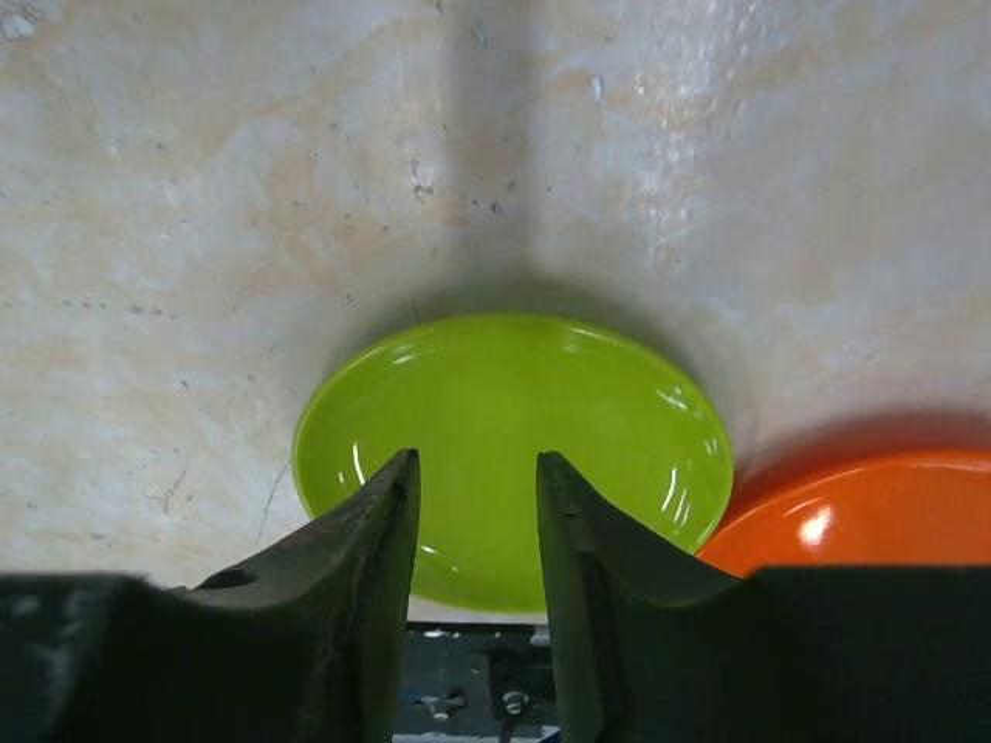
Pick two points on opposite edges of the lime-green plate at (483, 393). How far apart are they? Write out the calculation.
True size ≈ 14.6 cm
Opposite edges: (293, 463), (731, 463)
Size in the image = 731 - 293 = 438 px
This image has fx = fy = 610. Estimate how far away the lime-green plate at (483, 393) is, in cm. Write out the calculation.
Depth = focal length × true size / size in the image = 610 × 14.6 / 438 = 20.3 cm
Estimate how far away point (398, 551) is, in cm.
11.7
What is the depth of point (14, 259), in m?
0.183
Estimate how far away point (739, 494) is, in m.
0.226
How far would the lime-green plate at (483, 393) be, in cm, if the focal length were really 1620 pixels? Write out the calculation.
Depth = focal length × true size / size in the image = 1620 × 14.6 / 438 = 54.0 cm
